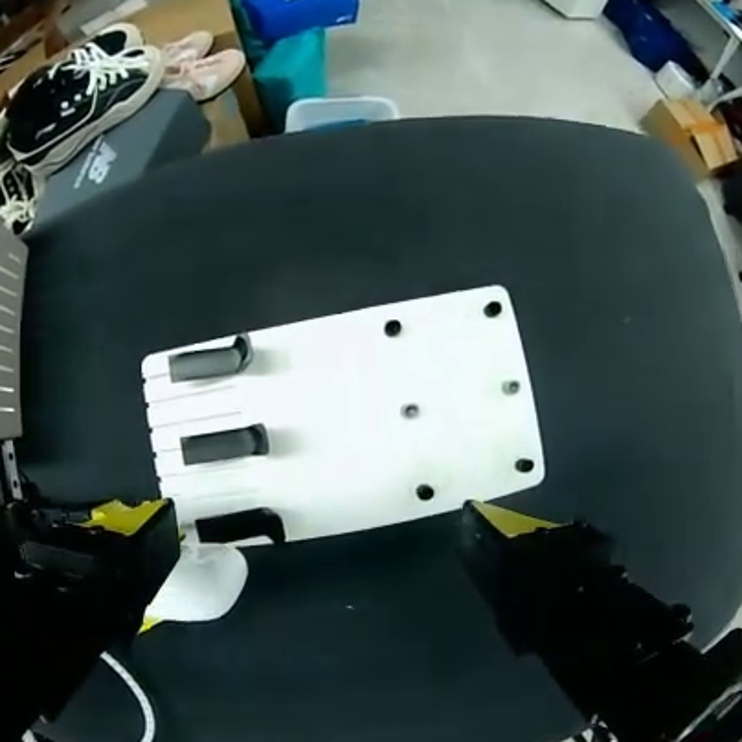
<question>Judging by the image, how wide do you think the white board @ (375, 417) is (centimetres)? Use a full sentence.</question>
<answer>Measured across, the white board @ (375, 417) comes to 15.8 cm.</answer>
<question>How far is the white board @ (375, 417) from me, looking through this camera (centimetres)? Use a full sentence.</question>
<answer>Looking through the camera, the white board @ (375, 417) is about 27.5 cm away.</answer>
